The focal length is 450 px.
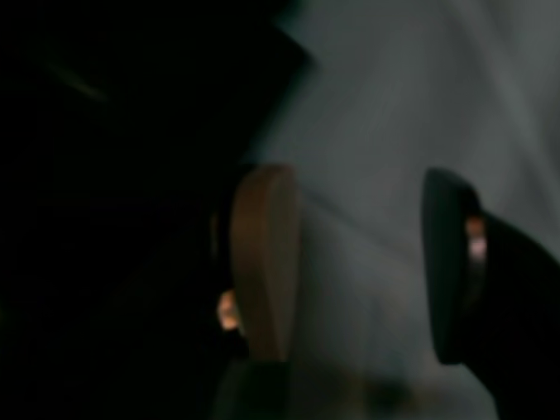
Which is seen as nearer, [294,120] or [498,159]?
[498,159]

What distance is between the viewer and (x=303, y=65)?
0.200 metres

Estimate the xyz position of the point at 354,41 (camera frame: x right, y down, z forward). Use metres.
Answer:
(0.032, -0.070, 0.188)

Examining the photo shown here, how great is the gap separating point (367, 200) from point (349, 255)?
23 millimetres

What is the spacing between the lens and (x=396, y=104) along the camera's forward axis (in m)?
0.174

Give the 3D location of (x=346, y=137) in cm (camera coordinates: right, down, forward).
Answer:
(2.7, -2.9, 18.4)

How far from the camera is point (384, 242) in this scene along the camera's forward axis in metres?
0.167

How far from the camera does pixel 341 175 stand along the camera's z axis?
0.182 metres

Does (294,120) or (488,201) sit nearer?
(488,201)

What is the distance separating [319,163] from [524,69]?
0.278 ft

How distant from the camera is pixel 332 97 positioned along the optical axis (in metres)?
0.190

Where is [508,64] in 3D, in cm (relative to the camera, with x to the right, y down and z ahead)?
(8.2, -5.2, 15.3)

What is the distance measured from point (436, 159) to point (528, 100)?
1.49 inches

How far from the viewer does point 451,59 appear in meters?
0.165

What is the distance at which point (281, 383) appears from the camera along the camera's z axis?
0.179 m

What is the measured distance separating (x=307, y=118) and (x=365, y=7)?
0.052 m

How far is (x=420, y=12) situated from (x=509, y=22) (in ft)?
0.115

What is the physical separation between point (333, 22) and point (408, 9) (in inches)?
1.29

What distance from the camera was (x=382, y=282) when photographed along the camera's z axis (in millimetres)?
164

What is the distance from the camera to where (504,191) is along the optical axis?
14.7 cm
